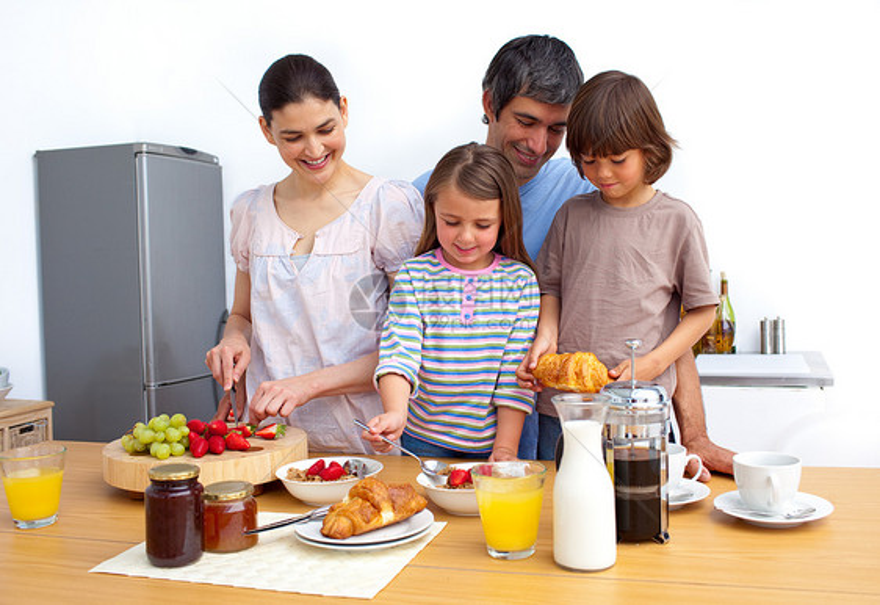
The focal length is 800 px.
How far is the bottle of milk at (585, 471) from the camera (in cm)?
93.9
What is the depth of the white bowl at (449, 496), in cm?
115.7
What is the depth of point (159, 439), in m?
1.316
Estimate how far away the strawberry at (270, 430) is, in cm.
143.8
